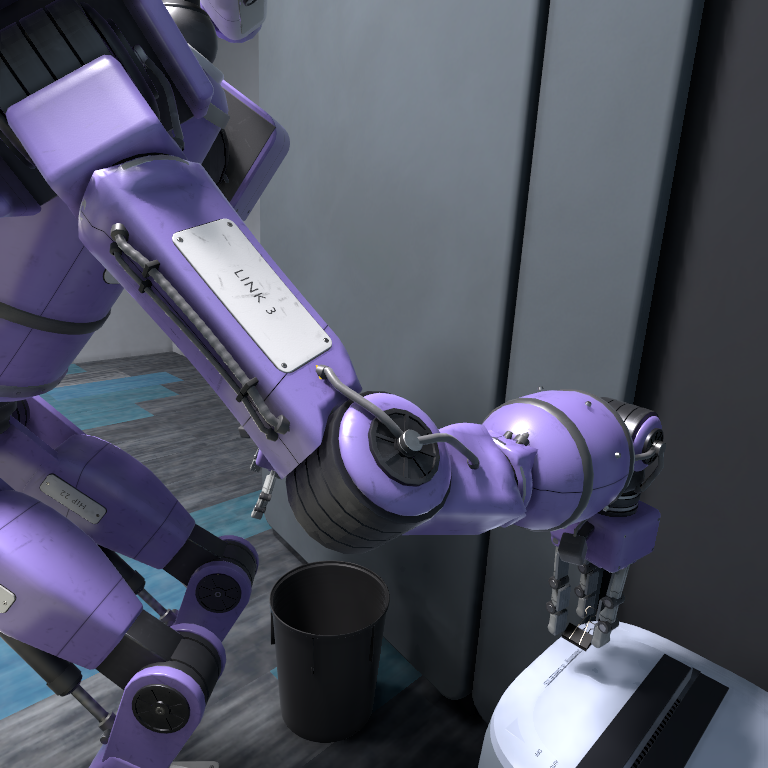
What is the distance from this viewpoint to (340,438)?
36.4 centimetres

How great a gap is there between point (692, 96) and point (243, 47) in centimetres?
289.4

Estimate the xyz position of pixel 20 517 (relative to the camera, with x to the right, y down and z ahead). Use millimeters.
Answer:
(-412, 151, 649)

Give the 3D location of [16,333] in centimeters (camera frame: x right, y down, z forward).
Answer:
(-38.7, -5.3, 60.3)

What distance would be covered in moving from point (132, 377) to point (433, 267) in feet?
9.692

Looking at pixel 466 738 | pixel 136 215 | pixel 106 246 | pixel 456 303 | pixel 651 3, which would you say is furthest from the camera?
pixel 466 738

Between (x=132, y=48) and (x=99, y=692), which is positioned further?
(x=99, y=692)

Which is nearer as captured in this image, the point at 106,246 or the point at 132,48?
the point at 106,246

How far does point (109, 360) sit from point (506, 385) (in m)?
3.551

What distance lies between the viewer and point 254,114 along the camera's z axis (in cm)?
74.3

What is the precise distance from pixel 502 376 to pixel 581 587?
1.202 feet

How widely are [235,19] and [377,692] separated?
1259mm

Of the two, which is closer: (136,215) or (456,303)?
(136,215)

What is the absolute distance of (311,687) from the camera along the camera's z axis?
3.561 feet

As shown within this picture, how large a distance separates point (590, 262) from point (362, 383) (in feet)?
1.959

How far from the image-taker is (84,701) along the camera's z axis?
2.316 ft

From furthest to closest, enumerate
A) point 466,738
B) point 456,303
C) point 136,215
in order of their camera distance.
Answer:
point 466,738
point 456,303
point 136,215

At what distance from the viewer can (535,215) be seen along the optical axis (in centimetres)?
88.2

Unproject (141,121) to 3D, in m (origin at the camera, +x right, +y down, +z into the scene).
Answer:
(-0.160, -0.174, 0.379)

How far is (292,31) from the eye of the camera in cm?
133.2

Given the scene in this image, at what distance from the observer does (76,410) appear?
2893 mm

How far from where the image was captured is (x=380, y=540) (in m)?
0.392

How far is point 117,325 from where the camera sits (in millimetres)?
3887
